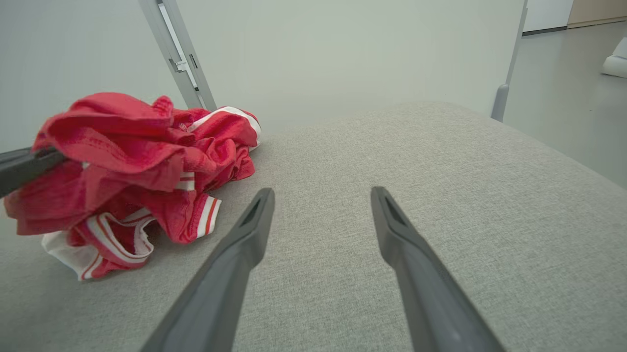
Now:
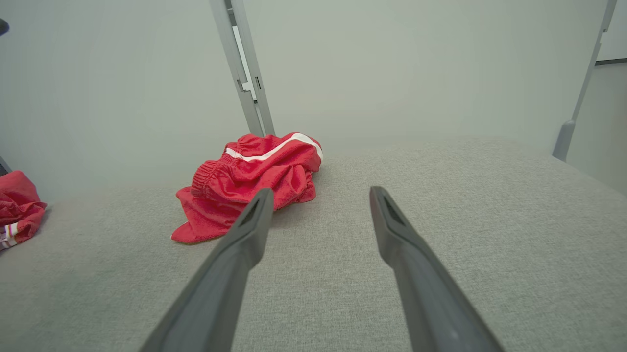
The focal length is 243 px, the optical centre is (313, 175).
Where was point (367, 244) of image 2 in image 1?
[303, 212]
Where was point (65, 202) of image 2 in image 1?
out of view
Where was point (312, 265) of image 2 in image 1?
hidden
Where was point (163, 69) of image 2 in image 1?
[81, 52]
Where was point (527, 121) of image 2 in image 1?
[465, 88]
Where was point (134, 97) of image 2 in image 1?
[51, 87]
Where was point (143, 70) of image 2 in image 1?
[57, 54]
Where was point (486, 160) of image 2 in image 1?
[422, 122]
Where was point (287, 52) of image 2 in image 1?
[222, 25]
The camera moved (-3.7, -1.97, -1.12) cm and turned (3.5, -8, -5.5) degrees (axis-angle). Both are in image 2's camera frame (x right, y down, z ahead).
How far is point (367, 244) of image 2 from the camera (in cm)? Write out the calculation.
In image 1: (303, 212)
Lens distortion: small
Corrected for the turn = (303, 212) rotated by (-3.5, 8, 5.5) degrees = (333, 228)
Shift in x = 333 - 367 = -34 px
Pixels from centre = 333 - 313 = 20 px
Depth = (focal length × move right - pixels from centre × move ahead) / shift = (243 × (-3.7) - 20 × (-1.12)) / (-34) = (-899.1 - (-22.4)) / (-34) = -876.7 / (-34) = 25.8 cm
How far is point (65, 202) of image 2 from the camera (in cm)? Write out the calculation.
In image 1: out of view, so can't triangulate
Depth by eye ≈ 49.1 cm
